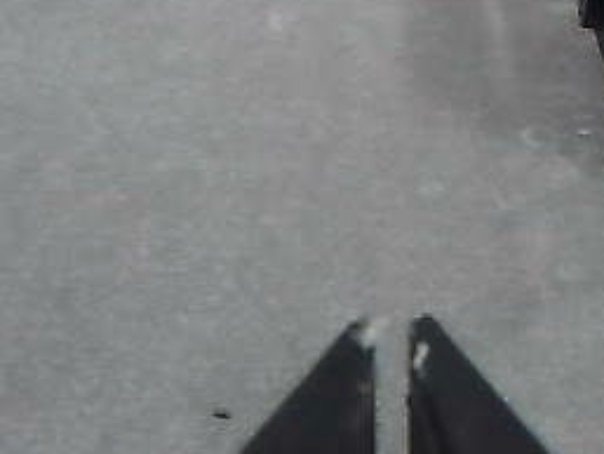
Of the two, the spot at pixel <586, 292> and the spot at pixel <177, 90>, the farther is the spot at pixel <177, 90>.
Taking the spot at pixel <71, 297> as the reference, the spot at pixel <349, 57> is farther away by 97 millimeters.
Measured from the camera, the spot at pixel <518, 212> is 326 millimeters away.
The camera is separated from the spot at pixel <81, 158> by 345 millimeters.
